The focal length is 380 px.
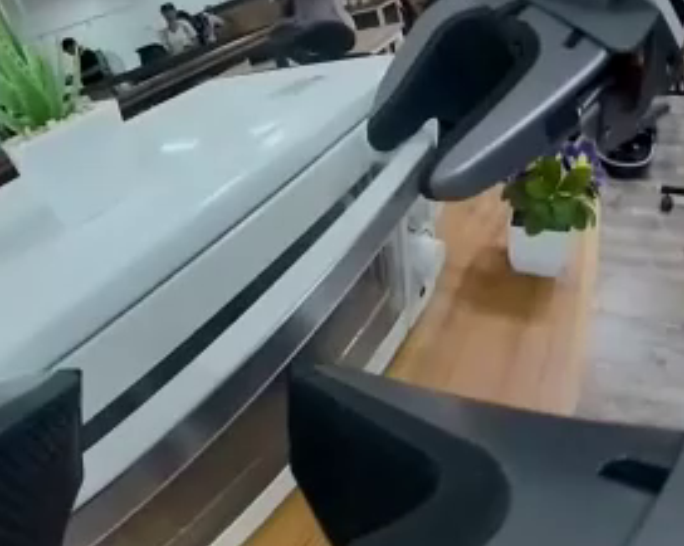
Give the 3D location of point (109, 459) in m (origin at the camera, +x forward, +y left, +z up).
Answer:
(0.086, 0.056, -0.053)

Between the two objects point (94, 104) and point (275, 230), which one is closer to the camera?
point (94, 104)

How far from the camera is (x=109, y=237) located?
13.2cm

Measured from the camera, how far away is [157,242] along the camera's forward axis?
0.427ft

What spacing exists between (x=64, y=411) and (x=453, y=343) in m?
0.388

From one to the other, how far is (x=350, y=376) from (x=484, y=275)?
0.425 m

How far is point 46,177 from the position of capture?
117mm

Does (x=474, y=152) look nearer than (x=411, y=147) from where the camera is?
Yes

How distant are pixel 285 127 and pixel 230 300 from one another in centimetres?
10.2

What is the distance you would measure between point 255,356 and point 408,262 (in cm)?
26.4

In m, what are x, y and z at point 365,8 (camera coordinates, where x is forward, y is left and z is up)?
(4.150, -0.513, 3.167)

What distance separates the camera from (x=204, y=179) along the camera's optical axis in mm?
163

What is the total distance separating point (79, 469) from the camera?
0.078m

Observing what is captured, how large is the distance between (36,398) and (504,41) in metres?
0.243

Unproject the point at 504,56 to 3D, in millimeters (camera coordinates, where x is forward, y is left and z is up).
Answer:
(191, -94, 108)

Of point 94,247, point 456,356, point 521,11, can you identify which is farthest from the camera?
point 456,356

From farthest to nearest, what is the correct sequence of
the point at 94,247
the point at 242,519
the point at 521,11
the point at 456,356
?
the point at 456,356 > the point at 242,519 > the point at 521,11 > the point at 94,247

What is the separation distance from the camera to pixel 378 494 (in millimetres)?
73

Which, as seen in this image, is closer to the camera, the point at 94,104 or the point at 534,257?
the point at 94,104

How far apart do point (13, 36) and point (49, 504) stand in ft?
0.580

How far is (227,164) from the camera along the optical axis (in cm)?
17.2

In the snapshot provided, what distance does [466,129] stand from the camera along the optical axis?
17.0cm

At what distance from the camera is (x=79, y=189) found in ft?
0.432
